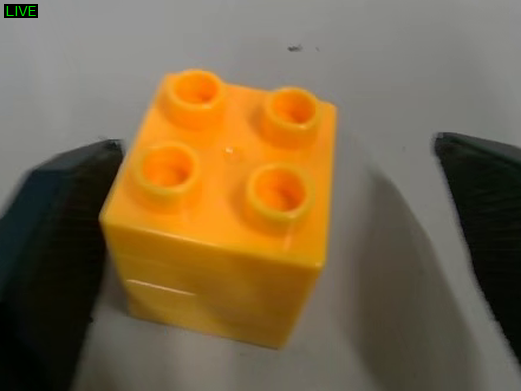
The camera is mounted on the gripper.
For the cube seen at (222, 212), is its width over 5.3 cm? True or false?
false
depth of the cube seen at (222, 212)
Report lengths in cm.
7.2 cm
